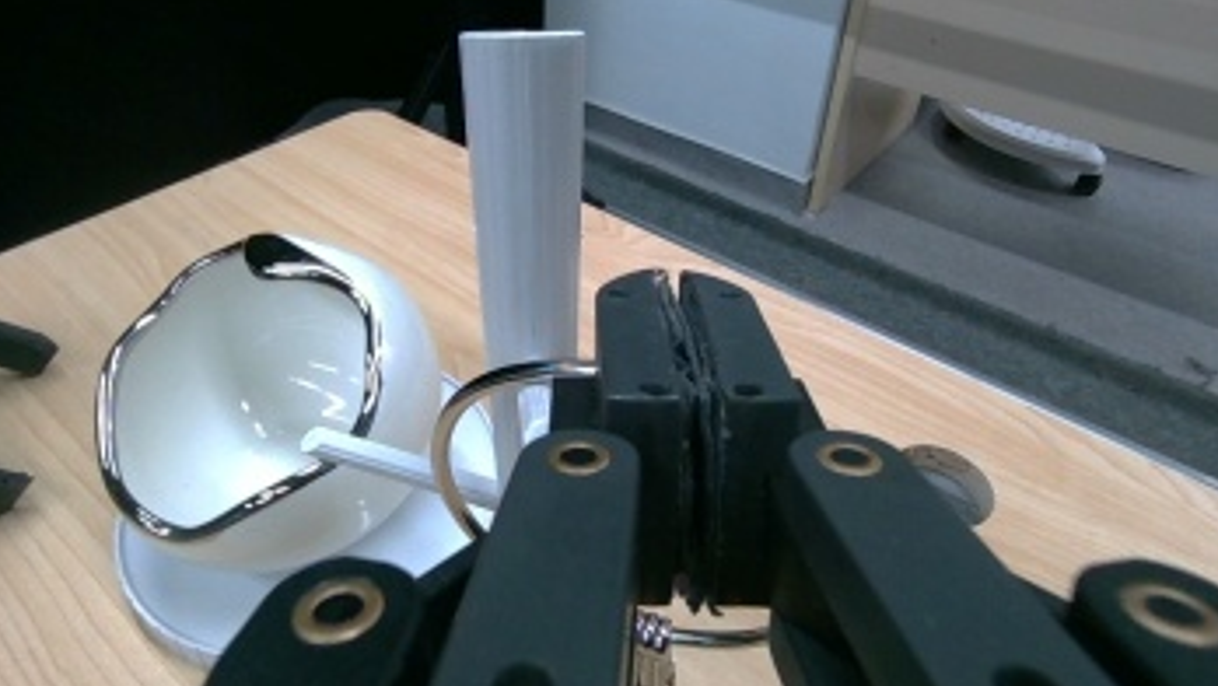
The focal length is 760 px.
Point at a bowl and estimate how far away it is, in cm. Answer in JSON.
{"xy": [274, 348], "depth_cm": 35.1}
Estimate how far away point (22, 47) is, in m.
1.081
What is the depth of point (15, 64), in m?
1.083
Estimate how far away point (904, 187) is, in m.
1.758
